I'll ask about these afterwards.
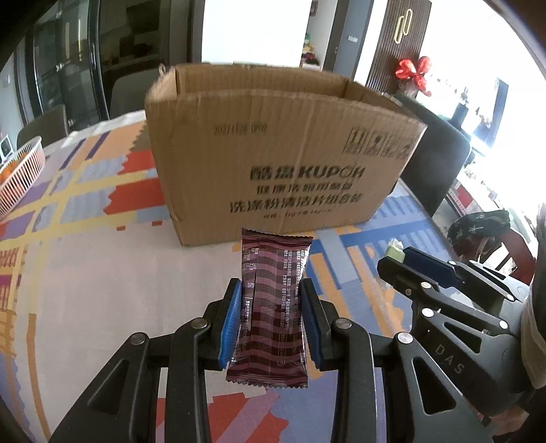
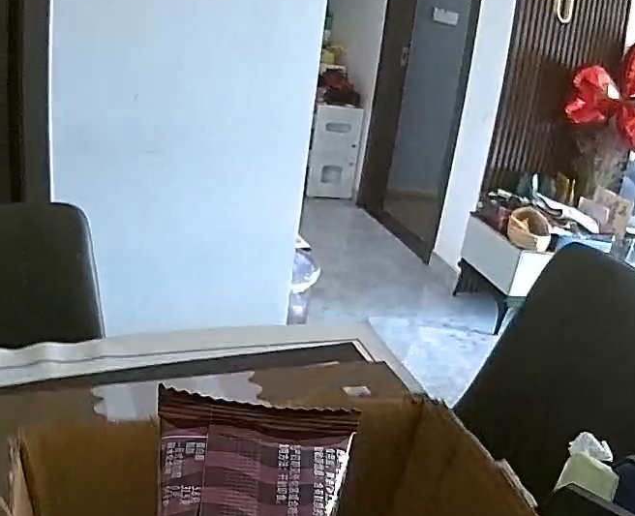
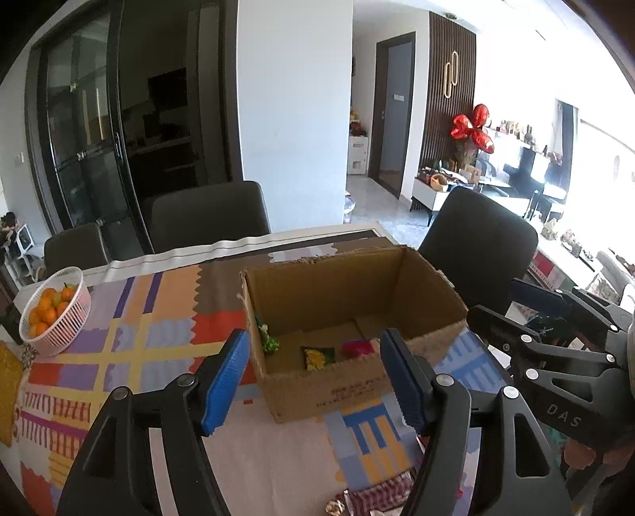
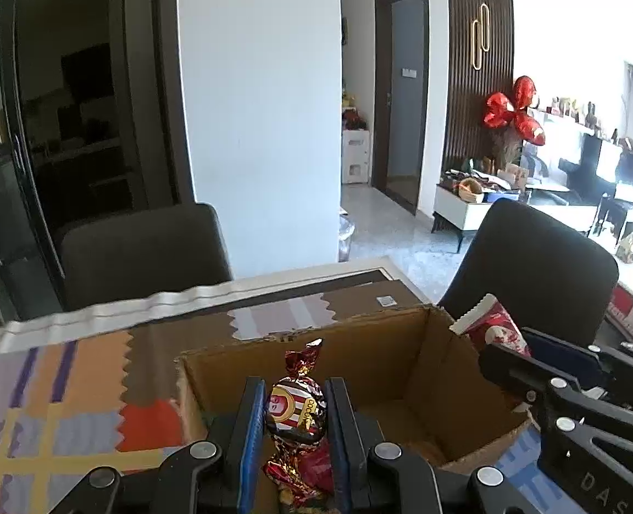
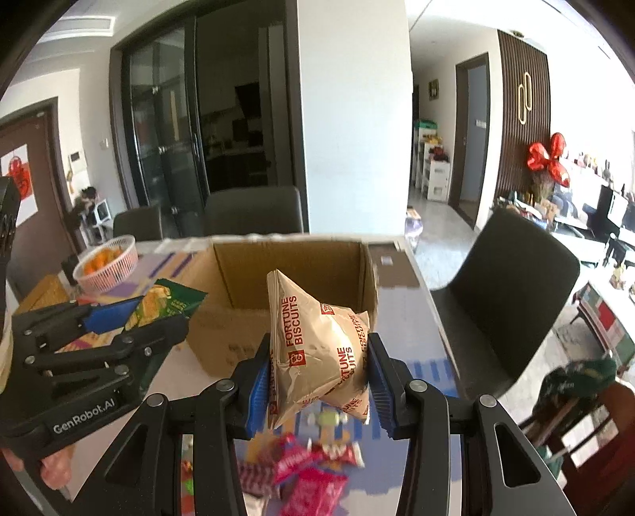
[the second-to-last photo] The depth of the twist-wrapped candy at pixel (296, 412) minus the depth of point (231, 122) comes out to -104.4 cm.
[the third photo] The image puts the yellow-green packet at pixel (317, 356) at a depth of 34.0 cm.
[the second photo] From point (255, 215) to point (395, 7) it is 241.6 cm.
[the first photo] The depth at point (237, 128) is 11.4 cm.
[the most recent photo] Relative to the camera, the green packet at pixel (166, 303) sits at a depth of 13.7 cm.
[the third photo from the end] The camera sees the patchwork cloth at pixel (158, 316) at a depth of 40.2 cm.
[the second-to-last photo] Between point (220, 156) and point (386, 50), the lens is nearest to point (220, 156).
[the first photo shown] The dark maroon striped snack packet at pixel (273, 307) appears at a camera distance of 10.7 cm.
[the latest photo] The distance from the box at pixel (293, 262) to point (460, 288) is 62.5 cm.
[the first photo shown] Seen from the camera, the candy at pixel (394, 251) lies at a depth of 15.4 cm.
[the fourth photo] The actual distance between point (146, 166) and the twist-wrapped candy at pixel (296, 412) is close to 146.8 cm.
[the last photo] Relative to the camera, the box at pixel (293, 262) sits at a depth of 35.6 cm.
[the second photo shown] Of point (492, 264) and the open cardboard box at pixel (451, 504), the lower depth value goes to the open cardboard box at pixel (451, 504).
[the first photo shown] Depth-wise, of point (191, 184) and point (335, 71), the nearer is point (191, 184).
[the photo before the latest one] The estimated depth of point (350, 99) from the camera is 360.6 cm.
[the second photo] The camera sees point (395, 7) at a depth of 331.3 cm.
